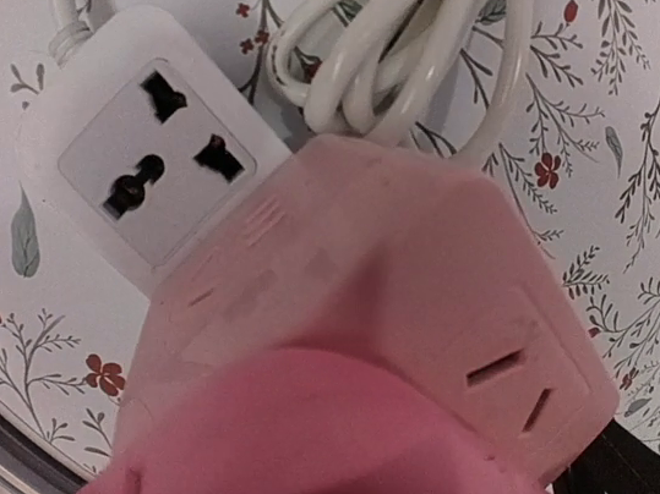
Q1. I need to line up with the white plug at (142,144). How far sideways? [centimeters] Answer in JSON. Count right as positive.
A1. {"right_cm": -5.4}

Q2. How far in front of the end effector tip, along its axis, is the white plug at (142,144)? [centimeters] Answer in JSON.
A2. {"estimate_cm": 1.3}

